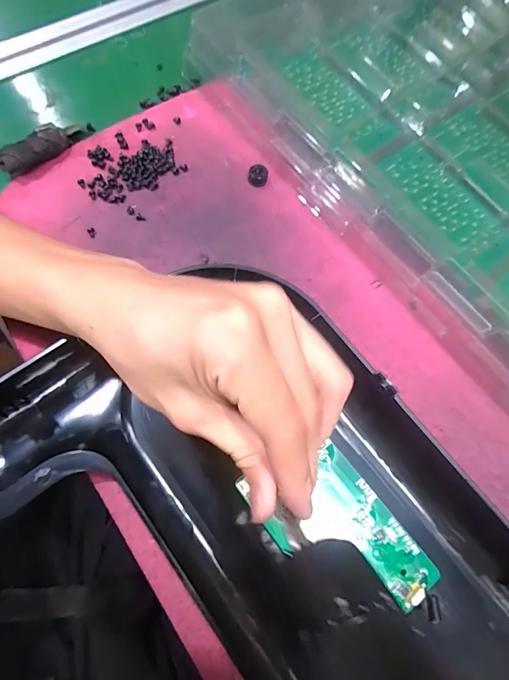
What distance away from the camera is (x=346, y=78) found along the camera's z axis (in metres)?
0.310

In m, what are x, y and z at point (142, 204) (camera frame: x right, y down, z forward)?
(-0.082, -0.099, 0.290)

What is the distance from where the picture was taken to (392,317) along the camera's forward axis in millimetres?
284

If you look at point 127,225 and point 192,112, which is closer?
point 127,225

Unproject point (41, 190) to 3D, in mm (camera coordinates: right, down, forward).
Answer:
(-156, -109, 289)

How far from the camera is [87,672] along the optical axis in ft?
1.134

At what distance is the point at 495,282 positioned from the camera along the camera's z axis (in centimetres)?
26.5

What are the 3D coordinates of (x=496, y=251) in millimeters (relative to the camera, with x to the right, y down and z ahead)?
(163, -60, 277)

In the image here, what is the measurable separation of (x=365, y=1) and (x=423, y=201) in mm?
213

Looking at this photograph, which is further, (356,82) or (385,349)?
(356,82)

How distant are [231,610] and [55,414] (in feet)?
0.470

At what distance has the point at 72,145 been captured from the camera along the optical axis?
11.91 inches

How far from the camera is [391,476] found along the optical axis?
0.796ft

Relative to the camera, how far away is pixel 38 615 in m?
0.349

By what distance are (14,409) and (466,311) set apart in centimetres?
27.5

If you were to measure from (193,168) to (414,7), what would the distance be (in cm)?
25.0

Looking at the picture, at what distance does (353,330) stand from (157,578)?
7.44 inches

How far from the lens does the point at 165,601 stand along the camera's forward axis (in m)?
0.220

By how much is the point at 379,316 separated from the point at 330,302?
3.5cm

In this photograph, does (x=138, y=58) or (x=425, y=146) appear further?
(x=138, y=58)

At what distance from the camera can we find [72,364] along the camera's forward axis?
0.238m
